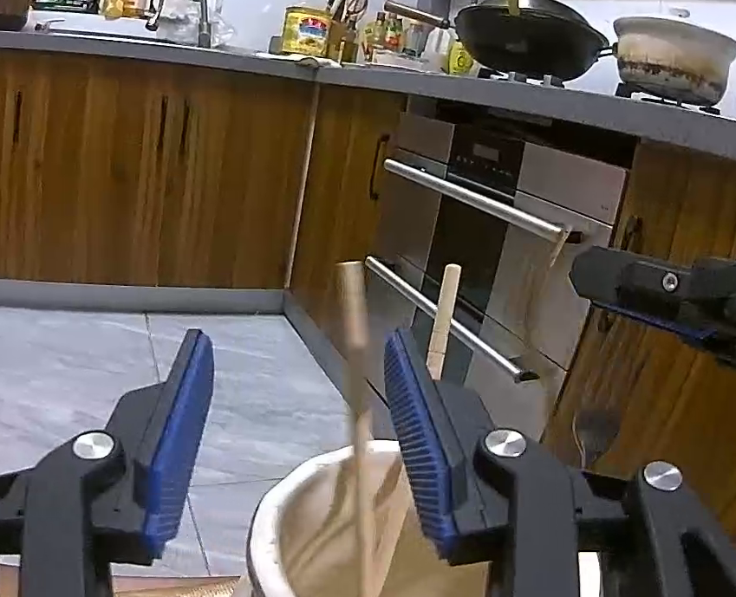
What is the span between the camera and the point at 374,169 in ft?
3.875

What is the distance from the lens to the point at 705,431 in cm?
51.7

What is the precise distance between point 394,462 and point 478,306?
2.511 feet

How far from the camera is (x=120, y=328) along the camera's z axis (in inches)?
54.83

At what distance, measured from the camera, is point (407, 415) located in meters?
0.110

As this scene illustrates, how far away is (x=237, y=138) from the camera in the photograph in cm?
141.3

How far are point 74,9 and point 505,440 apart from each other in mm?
2055

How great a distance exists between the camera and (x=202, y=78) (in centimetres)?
129.8

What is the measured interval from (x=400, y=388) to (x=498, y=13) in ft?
3.560

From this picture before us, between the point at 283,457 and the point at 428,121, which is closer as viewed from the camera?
the point at 428,121

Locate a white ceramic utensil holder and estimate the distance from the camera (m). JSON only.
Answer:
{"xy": [302, 502], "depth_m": 0.127}

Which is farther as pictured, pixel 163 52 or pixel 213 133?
pixel 213 133

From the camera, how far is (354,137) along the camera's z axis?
1.274 m

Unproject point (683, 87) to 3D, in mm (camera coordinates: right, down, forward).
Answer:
(542, -320, 729)

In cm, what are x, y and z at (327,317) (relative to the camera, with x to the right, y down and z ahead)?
(-10.8, 5.1, 143.2)

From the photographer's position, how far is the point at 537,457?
0.281 feet

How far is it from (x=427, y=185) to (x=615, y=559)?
2.933ft

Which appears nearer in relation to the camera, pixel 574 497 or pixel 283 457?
pixel 574 497

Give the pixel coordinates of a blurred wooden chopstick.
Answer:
(358, 428)
